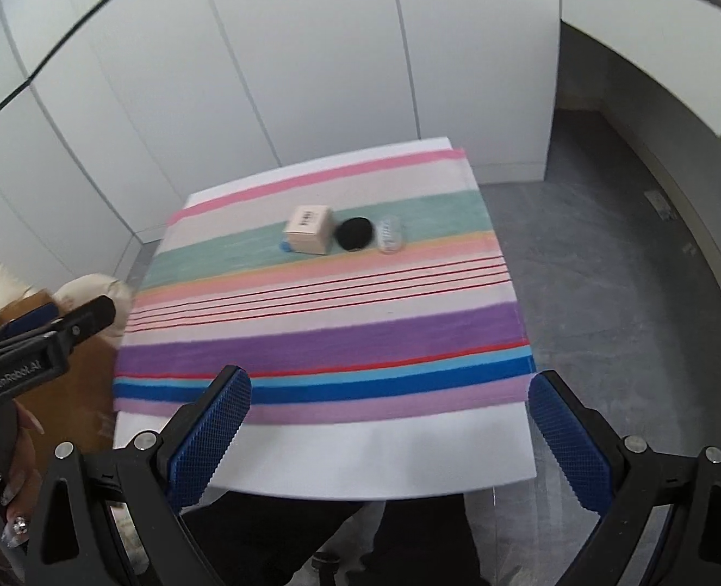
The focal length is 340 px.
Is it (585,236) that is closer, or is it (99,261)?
(585,236)

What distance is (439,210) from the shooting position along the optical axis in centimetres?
44.4

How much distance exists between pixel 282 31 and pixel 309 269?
689 millimetres

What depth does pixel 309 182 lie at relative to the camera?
547 mm

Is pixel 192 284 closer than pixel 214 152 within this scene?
Yes

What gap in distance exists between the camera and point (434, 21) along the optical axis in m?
0.620

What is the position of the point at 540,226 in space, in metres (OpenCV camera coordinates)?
(0.560, -0.204, 0.925)

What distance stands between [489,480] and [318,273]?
0.316 meters

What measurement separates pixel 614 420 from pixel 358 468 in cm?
67.9

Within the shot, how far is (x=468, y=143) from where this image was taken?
36.94 inches

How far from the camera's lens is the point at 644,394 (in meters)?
0.584

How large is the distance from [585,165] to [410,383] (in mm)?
1219

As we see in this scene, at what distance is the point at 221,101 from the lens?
2.720 ft

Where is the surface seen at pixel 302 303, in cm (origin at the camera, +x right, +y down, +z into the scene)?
(-7.3, 1.4, 41.3)

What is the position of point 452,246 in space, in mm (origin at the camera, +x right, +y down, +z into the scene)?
(115, -59, 407)

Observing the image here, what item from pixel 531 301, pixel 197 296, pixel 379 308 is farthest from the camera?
pixel 531 301

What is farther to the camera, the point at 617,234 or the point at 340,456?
the point at 617,234

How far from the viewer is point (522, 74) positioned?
71.0 centimetres

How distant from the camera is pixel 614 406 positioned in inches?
23.67

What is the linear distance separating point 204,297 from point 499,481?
445mm

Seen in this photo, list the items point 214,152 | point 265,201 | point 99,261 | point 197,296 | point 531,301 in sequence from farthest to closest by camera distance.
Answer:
point 99,261 → point 214,152 → point 531,301 → point 265,201 → point 197,296

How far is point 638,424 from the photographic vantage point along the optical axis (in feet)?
1.820

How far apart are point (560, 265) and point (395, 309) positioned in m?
0.710
